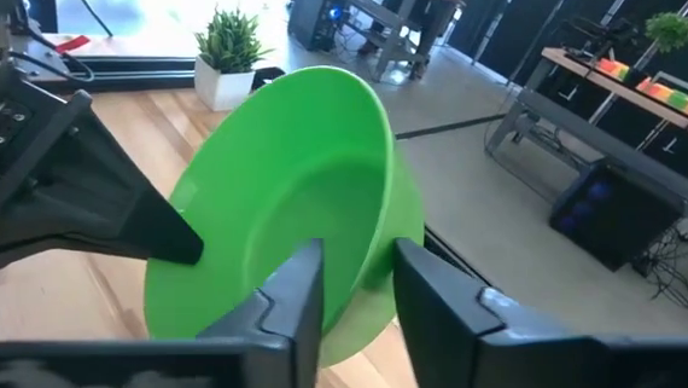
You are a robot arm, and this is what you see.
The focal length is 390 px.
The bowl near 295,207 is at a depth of 0.18 m.
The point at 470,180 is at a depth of 2.70 m.
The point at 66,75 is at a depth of 0.49 m.
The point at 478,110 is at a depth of 3.86 m.
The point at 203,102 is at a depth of 0.61 m.
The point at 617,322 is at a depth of 2.08 m.
